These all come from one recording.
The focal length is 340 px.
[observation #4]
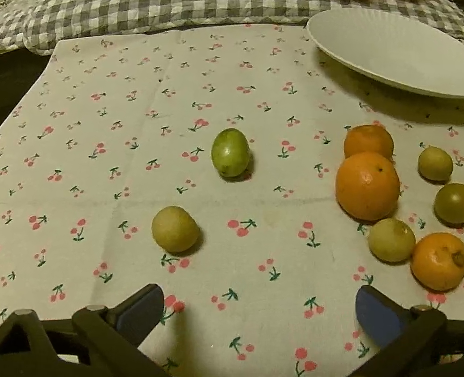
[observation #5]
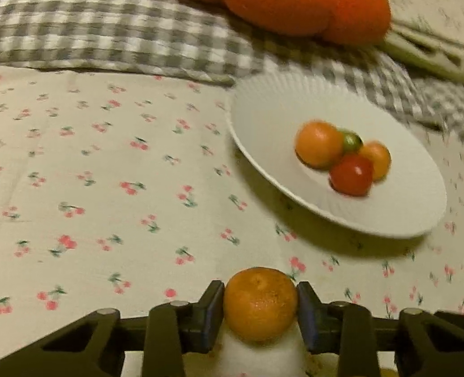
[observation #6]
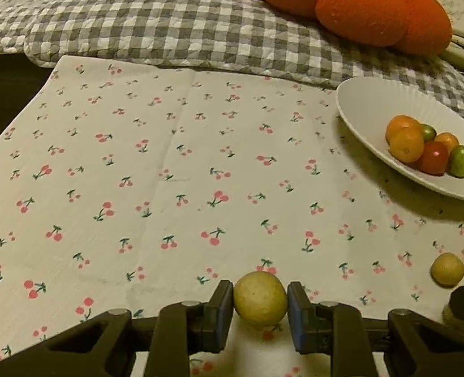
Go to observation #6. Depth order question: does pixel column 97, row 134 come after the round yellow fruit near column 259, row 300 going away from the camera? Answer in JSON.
{"value": true}
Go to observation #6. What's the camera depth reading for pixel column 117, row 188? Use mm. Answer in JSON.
{"value_mm": 253}
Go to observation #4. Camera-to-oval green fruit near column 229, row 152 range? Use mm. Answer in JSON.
{"value_mm": 223}
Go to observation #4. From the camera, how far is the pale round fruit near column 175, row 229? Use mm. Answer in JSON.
{"value_mm": 186}
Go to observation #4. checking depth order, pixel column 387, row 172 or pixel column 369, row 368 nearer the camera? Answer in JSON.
{"value": "pixel column 369, row 368"}
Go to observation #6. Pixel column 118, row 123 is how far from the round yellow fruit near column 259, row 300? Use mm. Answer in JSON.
{"value_mm": 242}
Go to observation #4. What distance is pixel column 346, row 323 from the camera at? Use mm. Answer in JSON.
{"value_mm": 158}
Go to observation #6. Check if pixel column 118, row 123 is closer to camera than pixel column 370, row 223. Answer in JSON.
{"value": false}
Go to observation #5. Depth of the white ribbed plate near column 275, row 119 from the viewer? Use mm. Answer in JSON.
{"value_mm": 300}
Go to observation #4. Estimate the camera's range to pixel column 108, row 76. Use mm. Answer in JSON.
{"value_mm": 349}
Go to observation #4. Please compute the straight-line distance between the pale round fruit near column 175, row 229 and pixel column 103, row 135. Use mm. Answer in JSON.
{"value_mm": 139}
